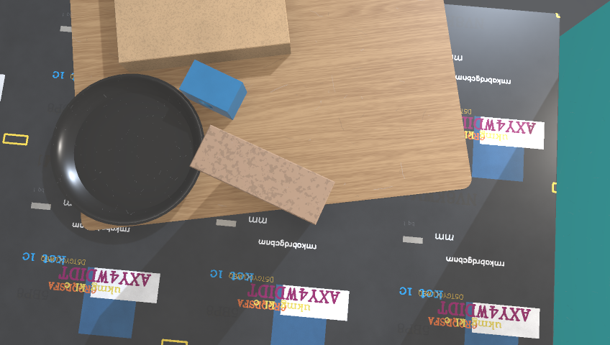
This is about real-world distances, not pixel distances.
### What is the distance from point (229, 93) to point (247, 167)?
0.194 m

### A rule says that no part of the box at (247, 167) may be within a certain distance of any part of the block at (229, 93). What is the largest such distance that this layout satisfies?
0.053 m

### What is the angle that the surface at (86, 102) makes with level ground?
45°

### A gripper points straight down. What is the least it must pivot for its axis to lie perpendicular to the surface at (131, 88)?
38°

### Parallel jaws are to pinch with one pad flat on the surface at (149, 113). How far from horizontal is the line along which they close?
90°

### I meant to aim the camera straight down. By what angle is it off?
6°

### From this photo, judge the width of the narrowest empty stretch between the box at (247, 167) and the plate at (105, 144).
0.036 m

